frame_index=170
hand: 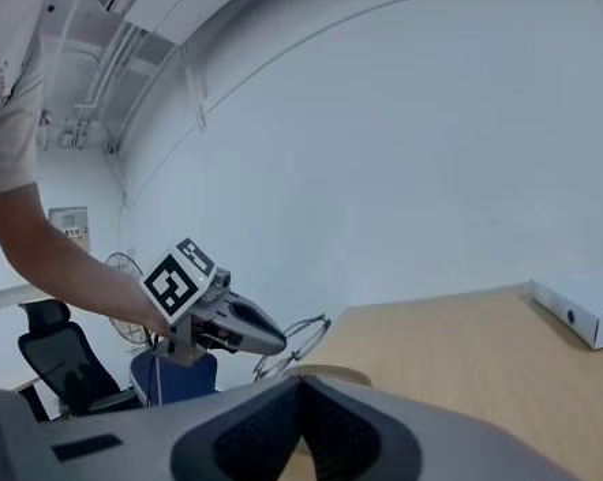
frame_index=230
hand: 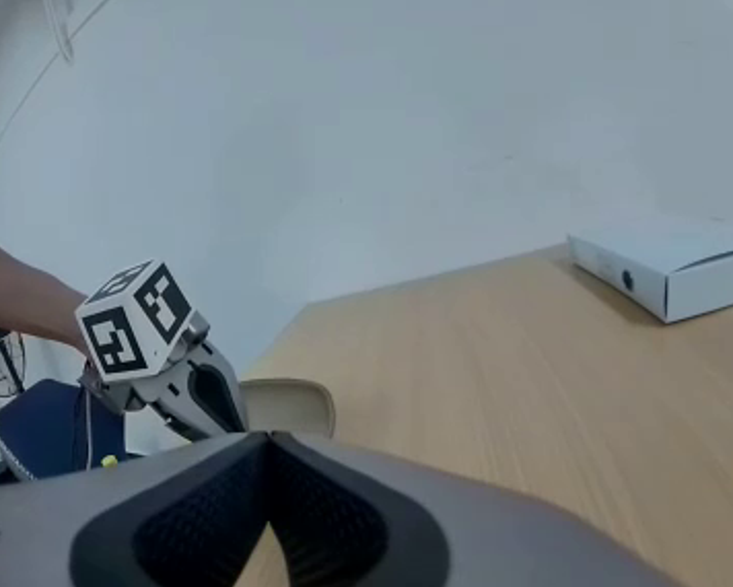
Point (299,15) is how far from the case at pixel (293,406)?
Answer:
0.940 metres
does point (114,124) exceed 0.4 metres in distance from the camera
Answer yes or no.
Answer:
yes
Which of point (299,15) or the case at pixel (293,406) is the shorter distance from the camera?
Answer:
the case at pixel (293,406)
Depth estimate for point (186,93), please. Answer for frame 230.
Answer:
0.740 metres
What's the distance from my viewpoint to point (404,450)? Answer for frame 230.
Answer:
0.268 metres
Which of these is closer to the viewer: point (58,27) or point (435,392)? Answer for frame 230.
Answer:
point (435,392)
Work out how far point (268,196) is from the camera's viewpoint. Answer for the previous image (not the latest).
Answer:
1.024 metres
